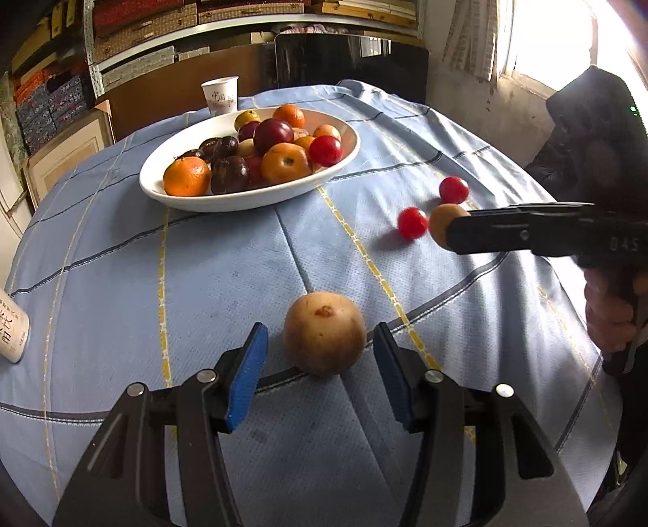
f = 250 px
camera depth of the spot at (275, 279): 0.172 m
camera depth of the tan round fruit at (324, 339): 0.112 m
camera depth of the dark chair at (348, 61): 0.972 m
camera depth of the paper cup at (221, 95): 0.352 m
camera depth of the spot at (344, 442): 0.106 m
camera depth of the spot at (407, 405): 0.069 m
